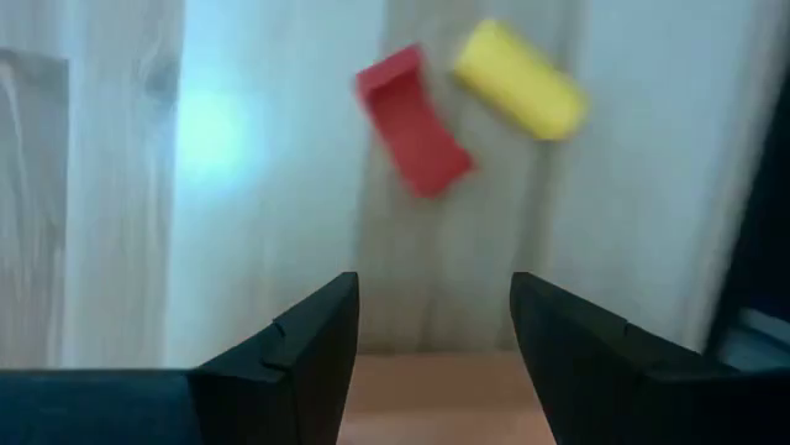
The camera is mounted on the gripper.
For my lab report, what is the width of the yellow cylinder block? Answer: 1.1 inches
What length does the yellow cylinder block have? Answer: 2.5 inches
Need depth of the yellow cylinder block from the camera. Answer: 6.8 inches
